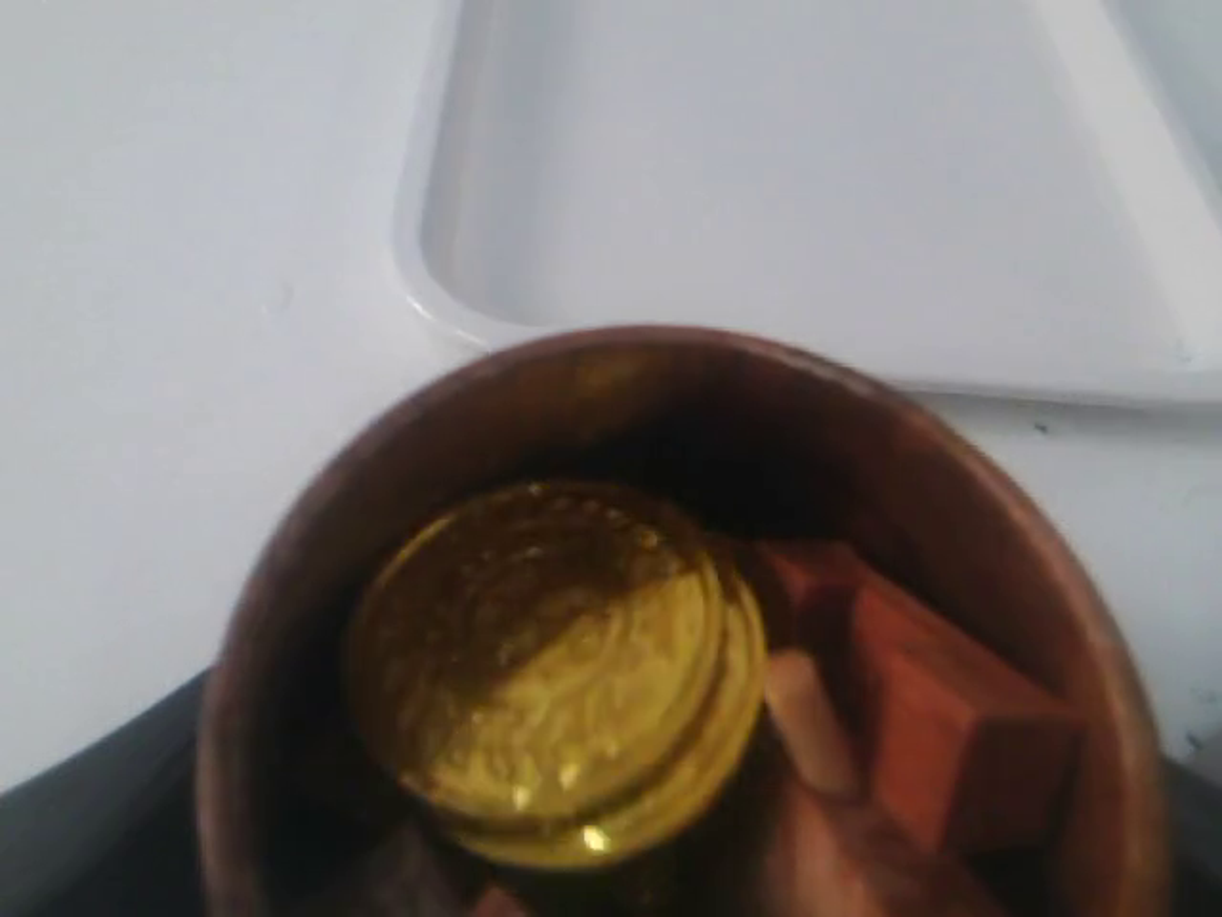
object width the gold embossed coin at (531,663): 3.0 cm
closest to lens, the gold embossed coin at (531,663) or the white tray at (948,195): the gold embossed coin
